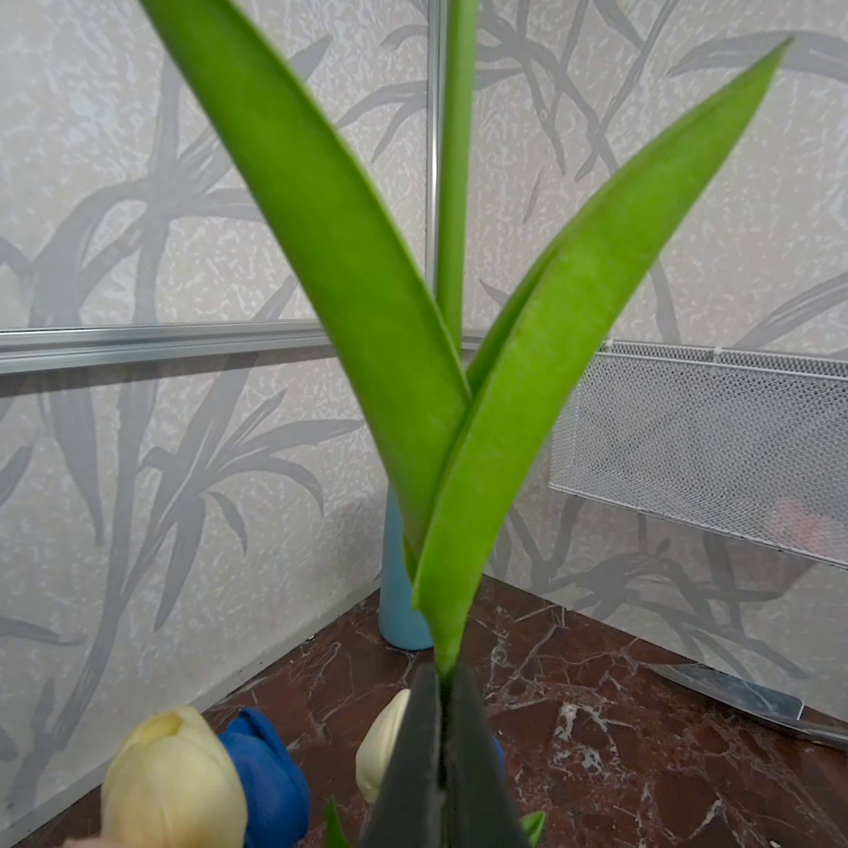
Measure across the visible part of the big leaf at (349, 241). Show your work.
Real size: about 1.7 cm
Edge pixels: (294, 269), (391, 221)
Size in the image = sqrt((391 - 294)^2 + (269 - 221)^2) = 108 px
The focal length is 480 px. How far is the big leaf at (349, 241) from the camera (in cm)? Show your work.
Distance = focal length * real size / size in the image = 480 * 1.7 / 108 = 7.6 cm
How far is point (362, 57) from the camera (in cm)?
62.6
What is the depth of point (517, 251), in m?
0.730
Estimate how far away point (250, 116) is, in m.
0.067
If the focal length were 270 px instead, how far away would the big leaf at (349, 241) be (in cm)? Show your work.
Distance = focal length * real size / size in the image = 270 * 1.7 / 108 = 4.2 cm
